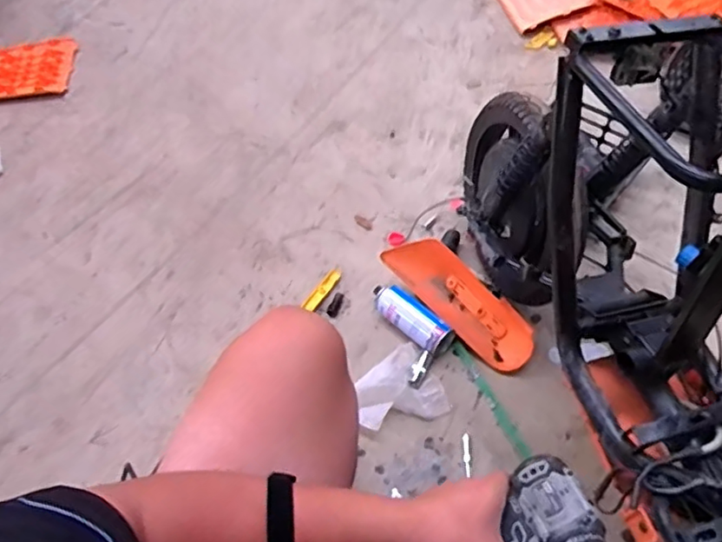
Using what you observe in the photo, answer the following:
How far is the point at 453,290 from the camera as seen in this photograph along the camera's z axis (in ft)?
3.949

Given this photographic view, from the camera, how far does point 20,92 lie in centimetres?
167.9

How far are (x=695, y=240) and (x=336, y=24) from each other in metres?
1.486

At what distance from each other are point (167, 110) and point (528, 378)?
119.9 cm

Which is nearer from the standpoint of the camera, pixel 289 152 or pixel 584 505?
pixel 584 505

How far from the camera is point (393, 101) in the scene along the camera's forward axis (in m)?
1.737

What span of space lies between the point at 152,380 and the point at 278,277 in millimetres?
332

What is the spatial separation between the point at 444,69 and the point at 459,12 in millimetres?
320

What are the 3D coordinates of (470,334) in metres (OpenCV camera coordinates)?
(0.222, 0.129, 1.178)

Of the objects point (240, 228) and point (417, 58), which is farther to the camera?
point (417, 58)

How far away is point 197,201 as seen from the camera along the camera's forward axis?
1.533m

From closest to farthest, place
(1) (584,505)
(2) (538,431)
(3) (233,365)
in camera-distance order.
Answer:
1. (1) (584,505)
2. (3) (233,365)
3. (2) (538,431)

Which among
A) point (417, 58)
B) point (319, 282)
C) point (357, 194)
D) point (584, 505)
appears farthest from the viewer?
point (417, 58)

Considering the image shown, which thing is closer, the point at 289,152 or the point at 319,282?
the point at 319,282

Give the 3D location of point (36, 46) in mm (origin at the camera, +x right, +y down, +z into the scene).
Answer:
(-995, -688, 1813)

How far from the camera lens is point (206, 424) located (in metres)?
0.543

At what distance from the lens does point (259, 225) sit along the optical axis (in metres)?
1.410

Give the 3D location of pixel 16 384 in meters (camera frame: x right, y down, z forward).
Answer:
(-0.671, 0.221, 1.156)

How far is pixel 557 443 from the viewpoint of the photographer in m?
1.033

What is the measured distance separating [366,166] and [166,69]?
0.705m

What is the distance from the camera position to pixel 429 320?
1.147 metres

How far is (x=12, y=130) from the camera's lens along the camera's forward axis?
1596mm

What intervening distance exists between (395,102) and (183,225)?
0.727 metres
